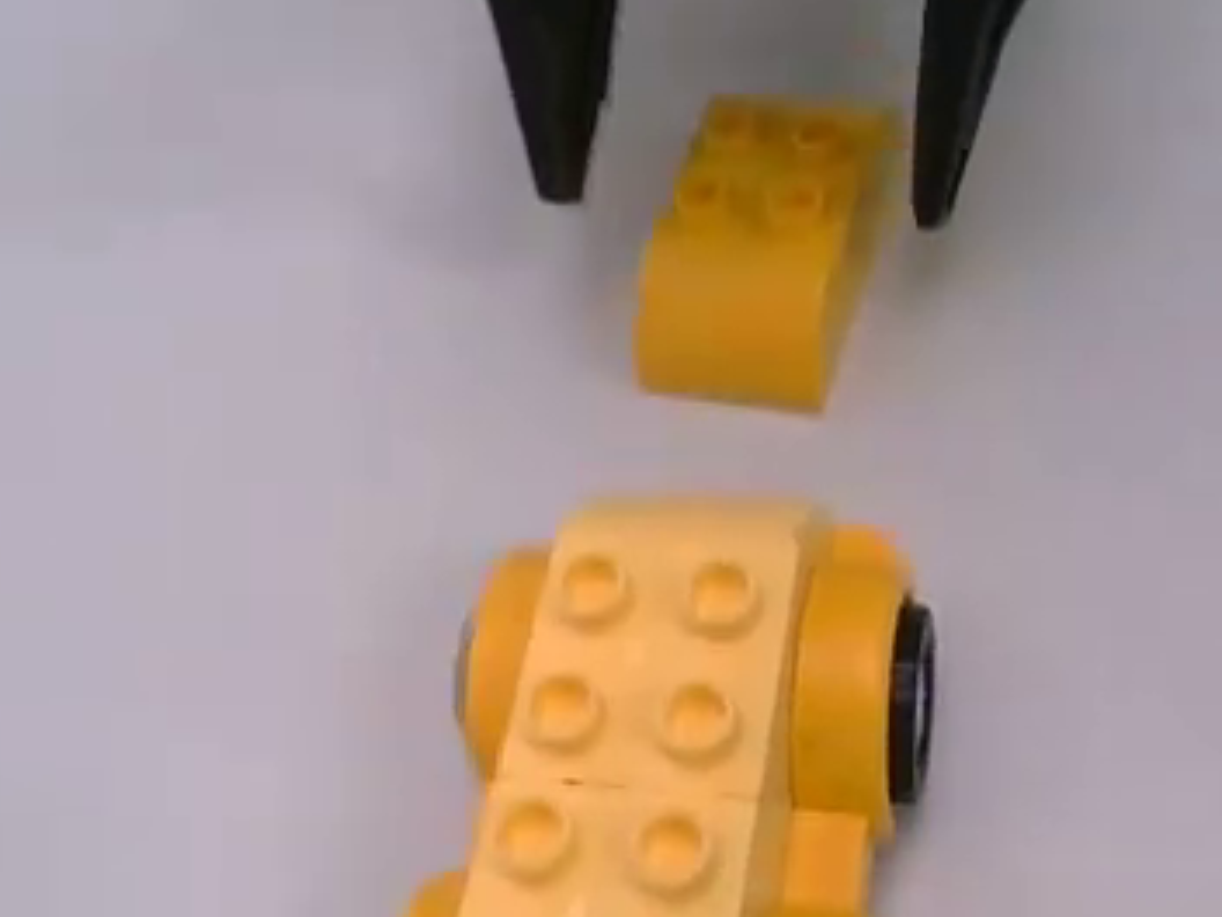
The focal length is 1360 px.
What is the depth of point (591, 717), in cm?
15.7
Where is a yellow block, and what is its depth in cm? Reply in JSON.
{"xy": [765, 244], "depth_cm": 21.7}
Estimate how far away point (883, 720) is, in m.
0.16
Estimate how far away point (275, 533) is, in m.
0.23
